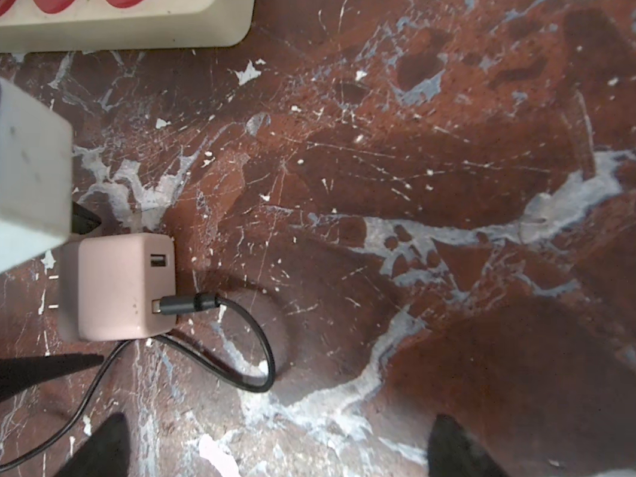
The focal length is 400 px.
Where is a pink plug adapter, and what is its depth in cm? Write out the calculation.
Position in the image: (119, 274)
Edges: (61, 288), (175, 286)
Apparent span = sqrt((175 - 61)^2 + (288 - 286)^2) = 114 px
True span: about 4.9 cm
Depth = focal length * true span / apparent span = 400 * 4.9 / 114 = 17.2 cm
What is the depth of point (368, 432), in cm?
15.0
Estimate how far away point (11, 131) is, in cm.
7.8
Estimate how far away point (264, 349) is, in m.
0.167
